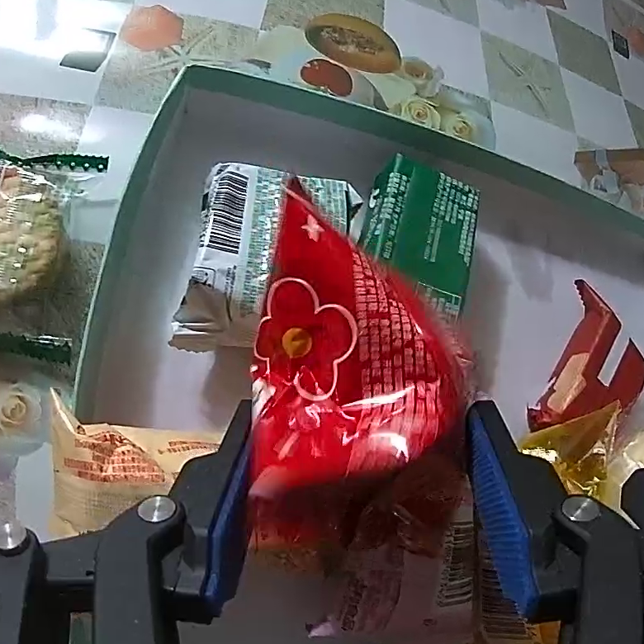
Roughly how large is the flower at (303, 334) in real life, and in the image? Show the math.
True span ≈ 1.9 cm
Edges: (282, 381), (319, 302)
Apparent span = sqrt((319 - 282)^2 + (381 - 302)^2) = 87 px
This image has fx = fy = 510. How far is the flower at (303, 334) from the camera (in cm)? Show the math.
Depth = focal length * true span / apparent span = 510 * 1.9 / 87 = 11.1 cm
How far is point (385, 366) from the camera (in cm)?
10.2
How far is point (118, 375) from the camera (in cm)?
15.7
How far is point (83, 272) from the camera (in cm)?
16.6
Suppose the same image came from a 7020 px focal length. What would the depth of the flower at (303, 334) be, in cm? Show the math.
Depth = focal length * true span / apparent span = 7020 * 1.9 / 87 = 153.3 cm
